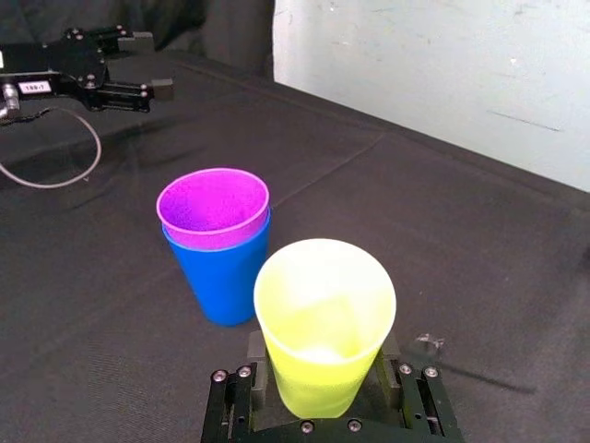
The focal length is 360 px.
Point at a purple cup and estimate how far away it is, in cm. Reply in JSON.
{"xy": [214, 203], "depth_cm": 24.1}
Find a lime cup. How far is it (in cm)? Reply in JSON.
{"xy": [323, 318], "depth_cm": 18.6}
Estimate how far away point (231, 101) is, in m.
0.564
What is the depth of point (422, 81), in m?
0.724
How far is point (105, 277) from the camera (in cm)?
28.9
